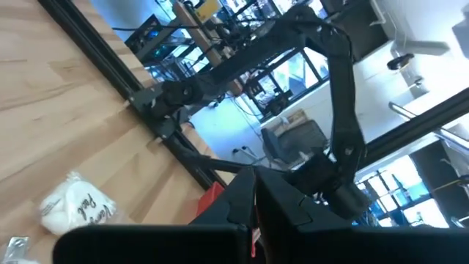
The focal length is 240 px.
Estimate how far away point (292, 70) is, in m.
3.750
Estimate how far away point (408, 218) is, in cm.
413.4
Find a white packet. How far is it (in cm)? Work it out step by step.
Pixel: (77, 206)
Edge pixels: (55, 234), (97, 189)
Apparent size = sqrt((97 - 55)^2 + (234 - 189)^2) = 62 px
Real size ≈ 7.5 cm
Depth = focal length * real size / apparent size = 240 * 7.5 / 62 = 29.0 cm
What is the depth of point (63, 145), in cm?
35.1
